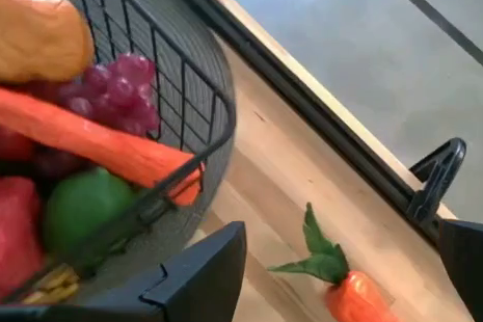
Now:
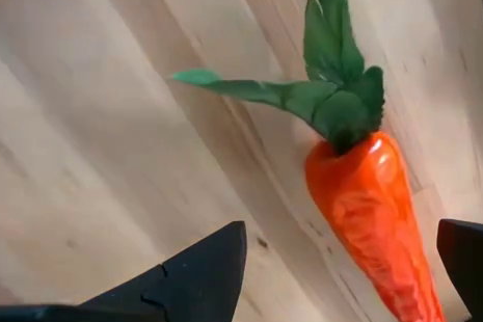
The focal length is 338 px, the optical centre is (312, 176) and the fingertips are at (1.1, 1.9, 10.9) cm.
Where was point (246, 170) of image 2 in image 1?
[295, 314]
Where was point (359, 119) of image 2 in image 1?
[338, 267]
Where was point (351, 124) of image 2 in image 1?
[336, 271]
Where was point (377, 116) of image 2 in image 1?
[345, 263]
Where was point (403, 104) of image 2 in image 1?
[364, 256]
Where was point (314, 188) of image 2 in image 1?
[332, 308]
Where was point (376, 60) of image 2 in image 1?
[342, 240]
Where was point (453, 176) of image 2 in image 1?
[410, 286]
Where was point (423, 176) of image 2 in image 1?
[392, 291]
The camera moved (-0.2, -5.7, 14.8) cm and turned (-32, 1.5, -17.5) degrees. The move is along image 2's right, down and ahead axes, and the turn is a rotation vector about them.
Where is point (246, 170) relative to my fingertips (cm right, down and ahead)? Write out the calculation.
In image 1: (295, 314)
Lens distortion: small
With the camera's turn undone = (295, 314) rotated by (32, -1.5, 17.5) degrees = (277, 108)
Parallax in y = 108 − 170 = -62 px
Pixels from centre = 108 − 176 = -68 px
Depth = (focal length × move down − pixels from centre × move ahead) ÷ parallax = (338 × (-5.7) − (-68) × 14.8) ÷ (-62) = (-1926.6 − (-1006.4)) ÷ (-62) = -920.2 ÷ (-62) = 14.8 cm
Right of the camera = (x − centre x) × depth ÷ focal length = (246 − 312) × 14.8 ÷ 338 = -2.9 cm
Down from the camera = (y − centre y) × depth ÷ focal length = (170 − 176) × 14.8 ÷ 338 = -0.3 cm
Offset = (right, down, depth) − fingertips = (-2.9, -0.3, 14.8) − (1.1, 1.9, 10.9) = (-4.0, -2.2, 3.9) cm
Would closing now pinch that exact spot? no
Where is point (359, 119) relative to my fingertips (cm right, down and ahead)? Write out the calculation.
In image 1: (338, 267)
Lens distortion: small
With the camera's turn undone = (338, 267) rotated by (32, -1.5, 17.5) degrees = (330, 78)
Parallax in y = 78 − 119 = -41 px
Pixels from centre = 78 − 176 = -98 px
Depth = (focal length × move down − pixels from centre × move ahead) ÷ parallax = (338 × (-5.7) − (-98) × 14.8) ÷ (-41) = (-1926.6 − (-1450.4)) ÷ (-41) = -476.2 ÷ (-41) = 11.6 cm
Right of the camera = (x − centre x) × depth ÷ focal length = (359 − 312) × 11.6 ÷ 338 = 1.6 cm
Down from the camera = (y − centre y) × depth ÷ focal length = (119 − 176) × 11.6 ÷ 338 = -2.0 cm
Offset = (right, down, depth) − fingertips = (1.6, -2.0, 11.6) − (1.1, 1.9, 10.9) = (0.5, -3.9, 0.7) cm
Would closing now pinch that exact spot? no
